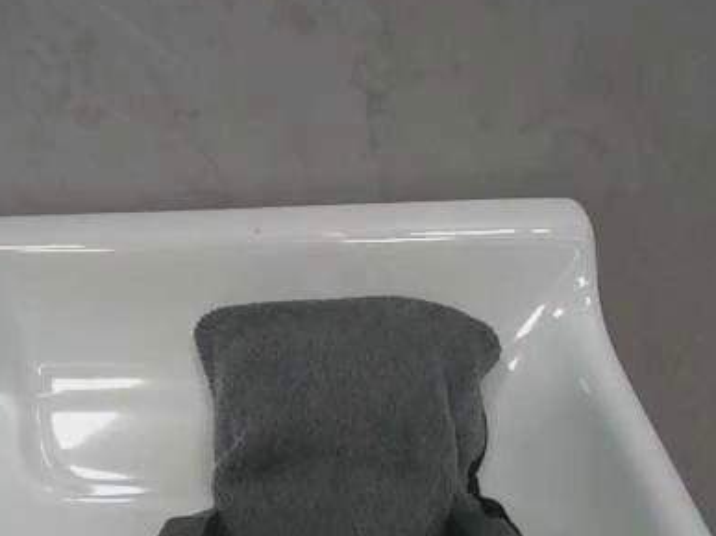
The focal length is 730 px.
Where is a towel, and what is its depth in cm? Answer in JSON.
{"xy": [346, 398], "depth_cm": 20.3}
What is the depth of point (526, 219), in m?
0.257
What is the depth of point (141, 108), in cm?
24.9
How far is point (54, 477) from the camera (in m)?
0.261
